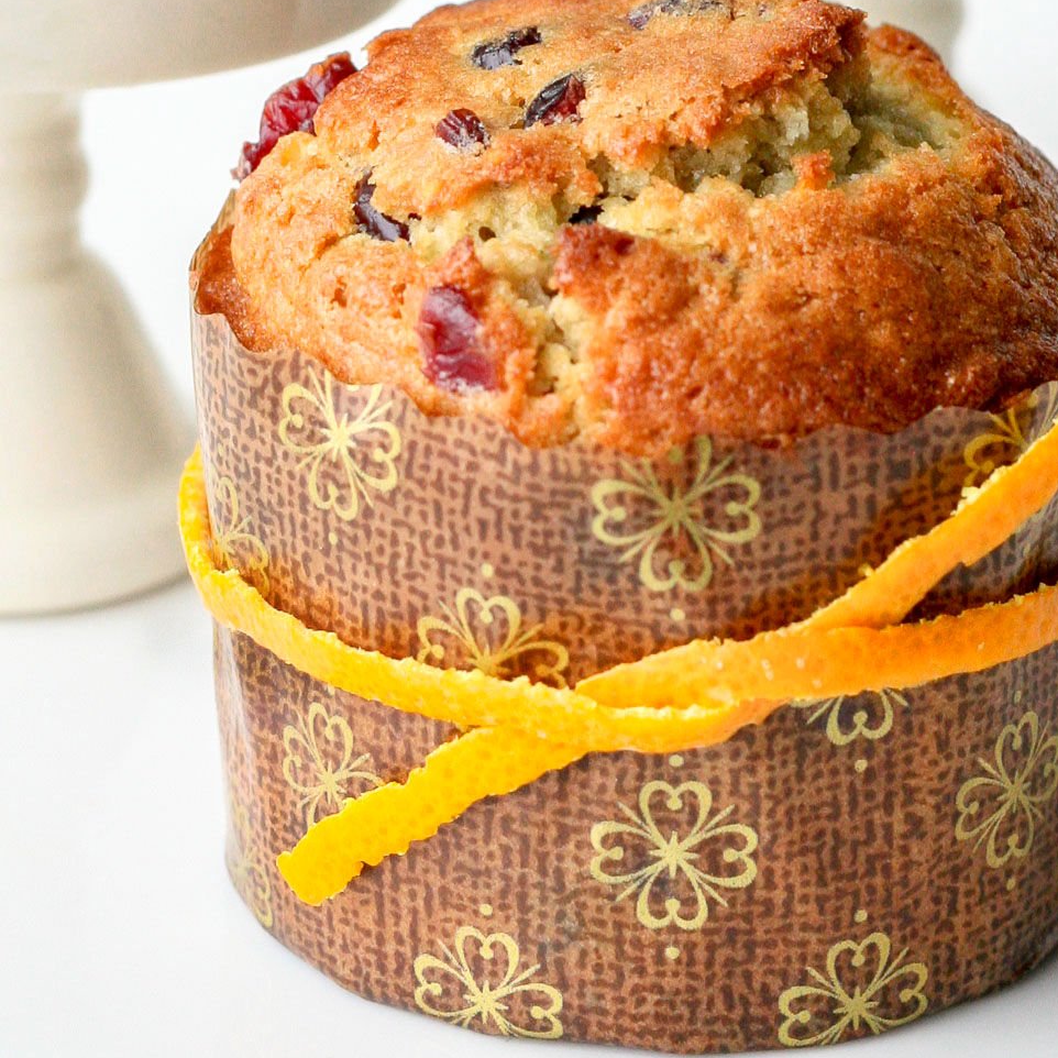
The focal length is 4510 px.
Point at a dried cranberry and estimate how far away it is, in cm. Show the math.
Location: (294, 109)
Endpoints: (234, 178), (346, 53)
Size in pixels = √((346 − 234)² + (178 − 53)²) = 168 px
True size ≈ 1.3 cm
Depth = focal length × true size / size in pixels = 4510 × 1.3 / 168 = 34.9 cm
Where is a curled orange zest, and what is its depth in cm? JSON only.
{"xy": [695, 667], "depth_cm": 32.1}
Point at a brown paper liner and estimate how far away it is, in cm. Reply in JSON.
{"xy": [693, 835], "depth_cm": 32.8}
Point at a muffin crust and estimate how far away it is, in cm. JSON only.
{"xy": [665, 228], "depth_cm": 33.4}
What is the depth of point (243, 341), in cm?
33.9
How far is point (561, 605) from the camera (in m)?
0.32
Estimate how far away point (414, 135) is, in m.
0.34
